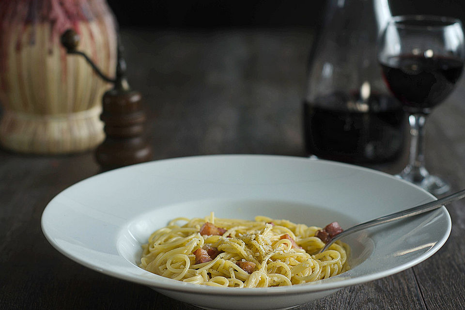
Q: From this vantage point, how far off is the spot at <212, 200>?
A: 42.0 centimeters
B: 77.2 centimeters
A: B
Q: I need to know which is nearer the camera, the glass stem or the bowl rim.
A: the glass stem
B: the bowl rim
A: B
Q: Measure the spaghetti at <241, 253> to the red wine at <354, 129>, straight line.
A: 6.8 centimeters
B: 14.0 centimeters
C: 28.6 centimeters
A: C
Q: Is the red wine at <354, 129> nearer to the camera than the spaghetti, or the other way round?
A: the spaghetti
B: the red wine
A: A
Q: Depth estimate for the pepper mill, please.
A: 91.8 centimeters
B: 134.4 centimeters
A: A
